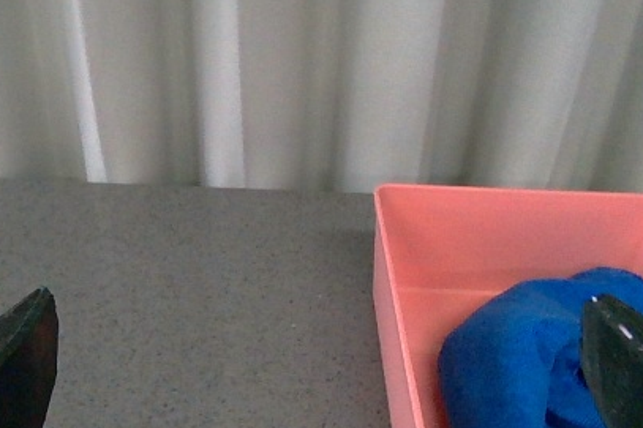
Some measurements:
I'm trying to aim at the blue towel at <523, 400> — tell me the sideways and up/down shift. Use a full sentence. For the TCP to aim directly at the blue towel at <523, 400>, the required in-plane correction is 14.4 centimeters right and 22.2 centimeters down.
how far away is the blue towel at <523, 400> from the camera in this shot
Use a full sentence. Judging by eye, the blue towel at <523, 400> is 35.5 centimeters from the camera.
